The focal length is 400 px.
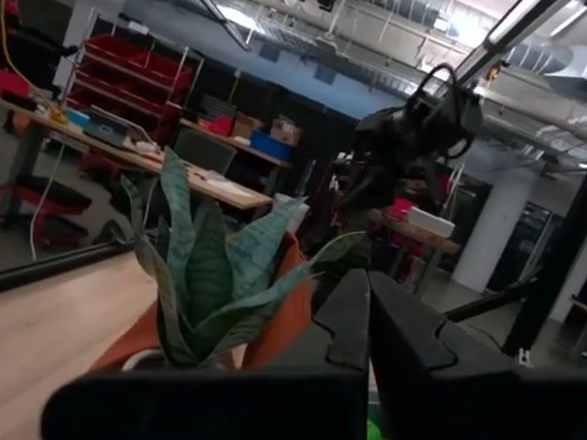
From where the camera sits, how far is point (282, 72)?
4771 millimetres

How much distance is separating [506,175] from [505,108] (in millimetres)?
1009

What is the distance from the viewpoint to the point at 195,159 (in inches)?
116.39

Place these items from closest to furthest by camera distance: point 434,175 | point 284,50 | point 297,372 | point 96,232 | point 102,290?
point 297,372 → point 434,175 → point 102,290 → point 96,232 → point 284,50

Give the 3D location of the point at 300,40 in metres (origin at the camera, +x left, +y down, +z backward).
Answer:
(-0.095, -2.078, -4.664)

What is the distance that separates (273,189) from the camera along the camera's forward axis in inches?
146.81

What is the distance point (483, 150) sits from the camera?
4.872 m

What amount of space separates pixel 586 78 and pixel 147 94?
3655mm

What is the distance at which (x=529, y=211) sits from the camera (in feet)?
15.544

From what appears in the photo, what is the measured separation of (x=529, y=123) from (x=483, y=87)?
2.672 ft

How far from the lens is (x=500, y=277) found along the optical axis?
4.790 m

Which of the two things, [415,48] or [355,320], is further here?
[415,48]

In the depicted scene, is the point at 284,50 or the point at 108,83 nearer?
the point at 108,83

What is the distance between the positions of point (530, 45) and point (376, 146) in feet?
10.796

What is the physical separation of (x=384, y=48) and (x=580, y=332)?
13.511 ft

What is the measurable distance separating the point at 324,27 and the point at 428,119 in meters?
3.959

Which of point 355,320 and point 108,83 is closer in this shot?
point 355,320

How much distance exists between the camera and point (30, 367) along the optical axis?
0.387 metres

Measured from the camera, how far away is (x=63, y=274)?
22.57 inches

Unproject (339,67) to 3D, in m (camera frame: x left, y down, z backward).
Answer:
(-0.548, -1.797, -4.715)

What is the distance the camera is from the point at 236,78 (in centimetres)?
437.5

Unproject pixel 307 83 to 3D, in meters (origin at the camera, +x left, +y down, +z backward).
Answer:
(-0.170, -1.602, -4.740)

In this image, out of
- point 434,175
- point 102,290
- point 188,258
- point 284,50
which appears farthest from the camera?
point 284,50
